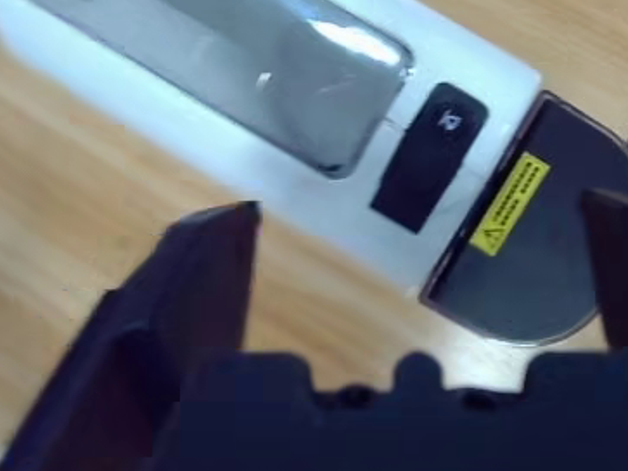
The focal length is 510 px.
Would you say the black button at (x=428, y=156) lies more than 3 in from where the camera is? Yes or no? Yes
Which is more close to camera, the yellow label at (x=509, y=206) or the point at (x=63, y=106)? The yellow label at (x=509, y=206)
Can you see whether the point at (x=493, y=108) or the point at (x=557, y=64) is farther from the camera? The point at (x=557, y=64)
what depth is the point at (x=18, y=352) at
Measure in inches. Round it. 18 in
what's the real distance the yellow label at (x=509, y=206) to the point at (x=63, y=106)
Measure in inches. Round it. 15 in
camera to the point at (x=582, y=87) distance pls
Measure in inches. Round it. 14 in
